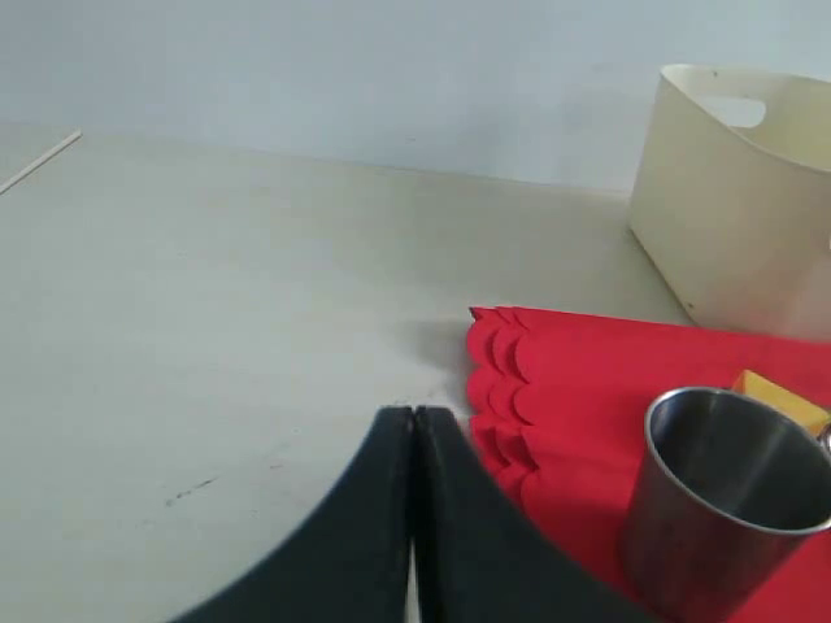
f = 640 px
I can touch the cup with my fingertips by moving 129 millimeters to the right, 106 millimeters down and 120 millimeters forward.
